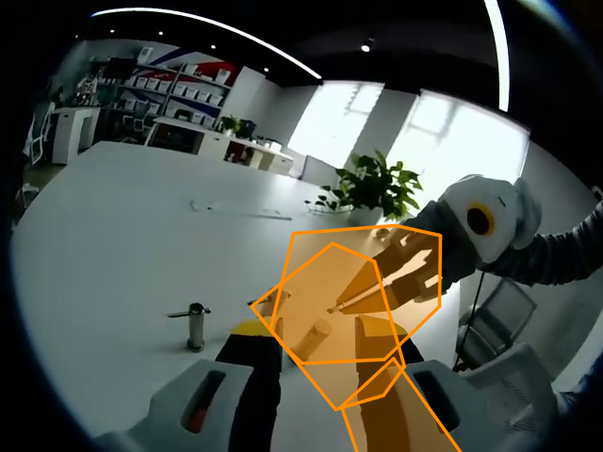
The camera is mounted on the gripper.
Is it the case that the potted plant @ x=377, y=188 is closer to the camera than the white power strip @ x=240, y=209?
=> no
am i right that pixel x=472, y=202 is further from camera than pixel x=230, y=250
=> no
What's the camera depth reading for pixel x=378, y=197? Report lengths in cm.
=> 80.2cm
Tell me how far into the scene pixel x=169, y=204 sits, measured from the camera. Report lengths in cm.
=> 34.4cm
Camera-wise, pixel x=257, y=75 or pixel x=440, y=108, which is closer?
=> pixel x=440, y=108
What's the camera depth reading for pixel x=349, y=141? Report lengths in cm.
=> 324.3cm
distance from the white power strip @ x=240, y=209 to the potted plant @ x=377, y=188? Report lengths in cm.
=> 57.0cm
